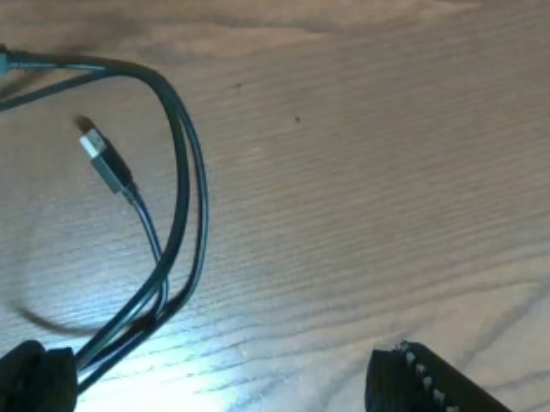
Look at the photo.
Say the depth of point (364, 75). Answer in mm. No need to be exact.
Approx. 329 mm

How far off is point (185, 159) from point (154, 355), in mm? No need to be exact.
Approx. 105 mm

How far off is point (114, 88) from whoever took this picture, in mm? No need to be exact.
Approx. 282 mm

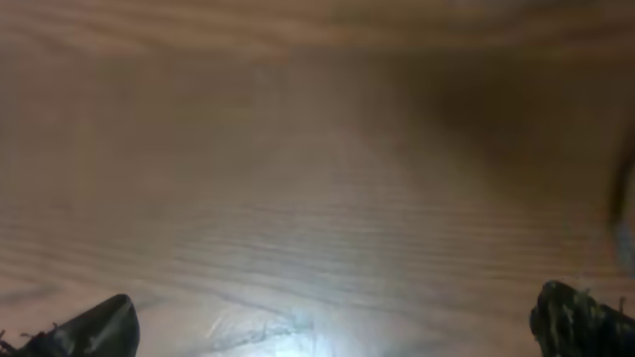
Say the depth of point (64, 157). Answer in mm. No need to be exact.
Approx. 299 mm

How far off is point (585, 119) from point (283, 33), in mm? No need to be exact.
Approx. 205 mm

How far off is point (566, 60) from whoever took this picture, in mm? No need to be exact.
Approx. 245 mm

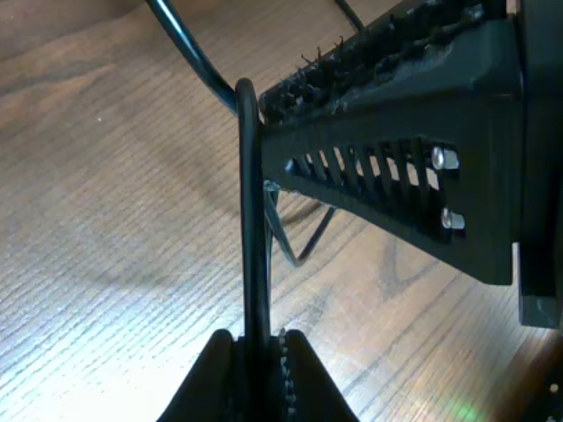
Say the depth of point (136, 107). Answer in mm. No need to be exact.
Approx. 234 mm

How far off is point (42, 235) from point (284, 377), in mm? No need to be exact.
Approx. 179 mm

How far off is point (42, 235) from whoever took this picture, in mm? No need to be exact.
Approx. 211 mm

